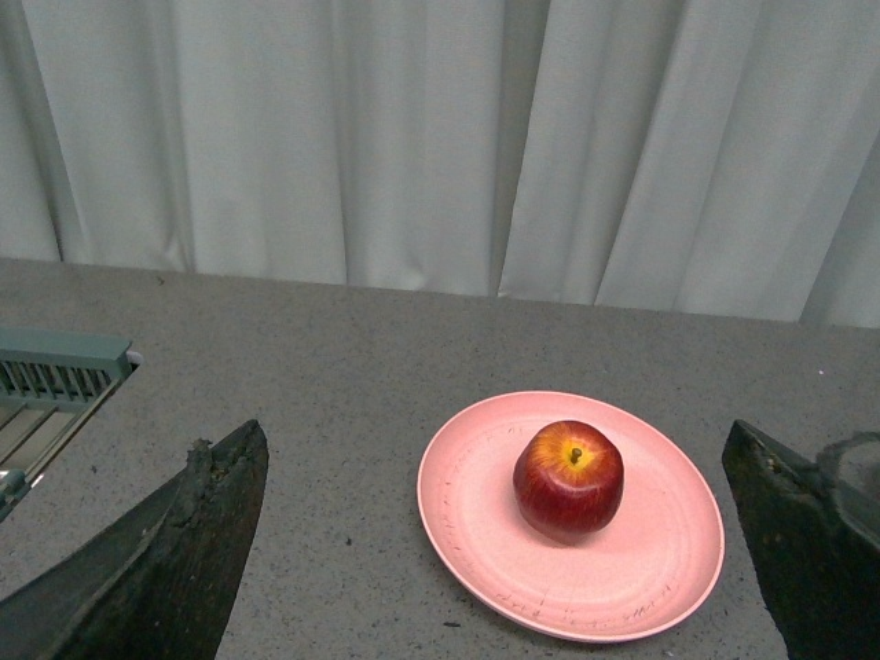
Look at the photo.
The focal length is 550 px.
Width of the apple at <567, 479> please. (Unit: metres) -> Approx. 0.074 metres.
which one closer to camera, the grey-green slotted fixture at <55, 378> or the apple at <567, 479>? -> The apple.
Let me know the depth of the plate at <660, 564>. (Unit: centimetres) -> Approx. 39.3 centimetres.
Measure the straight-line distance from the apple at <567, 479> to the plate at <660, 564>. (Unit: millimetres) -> Approx. 102 millimetres.
